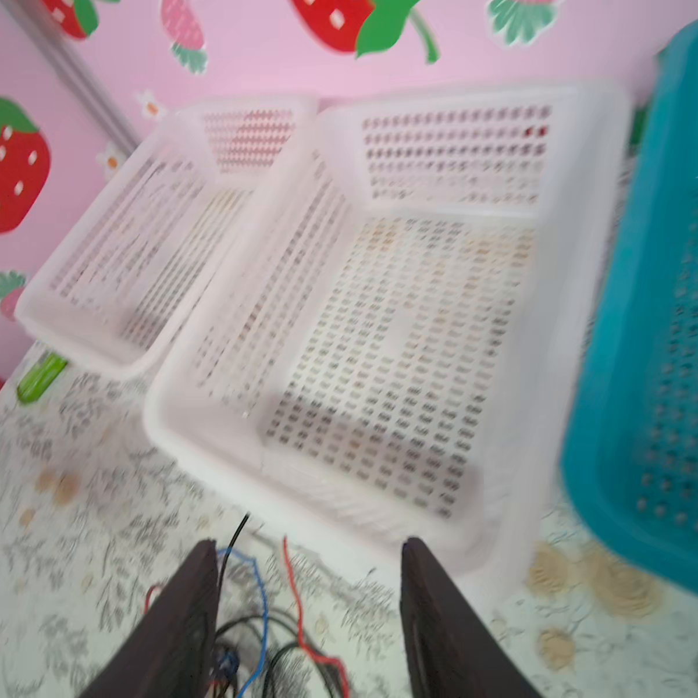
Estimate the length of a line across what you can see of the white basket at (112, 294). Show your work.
True size ≈ 34.9 cm
Edges: (69, 359), (236, 100)
Size in the image = √((236 − 69)² + (359 − 100)²) = 308 px
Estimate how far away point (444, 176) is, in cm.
38.2
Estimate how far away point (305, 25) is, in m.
0.434
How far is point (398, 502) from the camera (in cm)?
29.0
